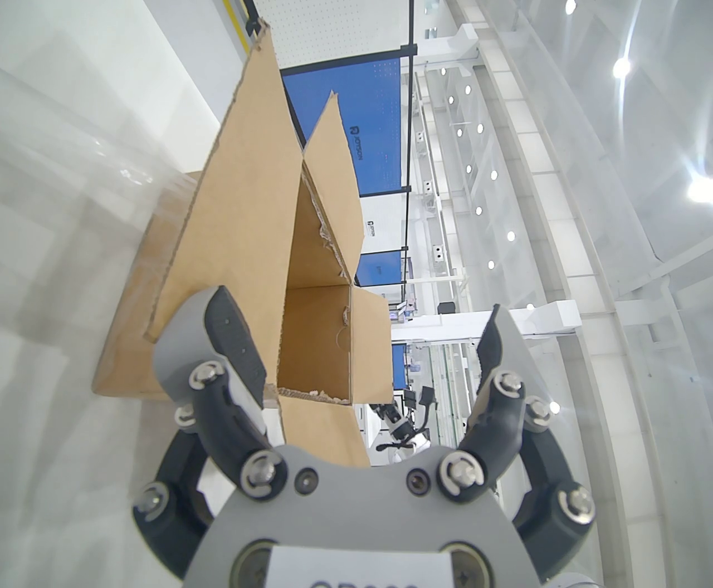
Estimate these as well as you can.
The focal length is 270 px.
What's the distance to the spot at (303, 125) from the camera position?
=> 2.38m
Is the spot at (408, 57) at less than 0.9m from the camera? (Y/N)
=> N
Guess how far the spot at (569, 140) is from the lens.
=> 4.34m
Tell me the distance from the viewpoint to the spot at (629, 112).
=> 3.29m
Work out how far the spot at (629, 112) is from the spot at (569, 140).
=> 1.07m
